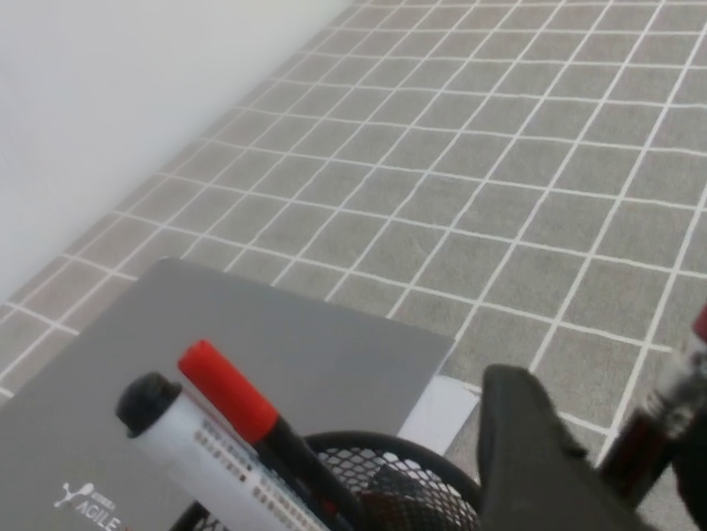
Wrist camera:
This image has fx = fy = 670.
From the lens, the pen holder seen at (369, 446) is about 6.7 inches away.
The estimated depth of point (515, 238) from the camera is 14.1 inches.
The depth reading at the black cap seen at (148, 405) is 5.9 inches.
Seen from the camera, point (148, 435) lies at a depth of 5.9 inches.
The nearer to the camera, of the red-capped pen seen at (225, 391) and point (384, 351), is the red-capped pen seen at (225, 391).
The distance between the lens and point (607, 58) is 18.3 inches.
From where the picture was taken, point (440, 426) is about 11.2 inches away.
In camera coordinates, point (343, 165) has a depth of 17.8 inches.
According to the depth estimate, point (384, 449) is 6.7 inches from the camera.
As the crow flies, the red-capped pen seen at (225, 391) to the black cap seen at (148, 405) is 0.7 inches.
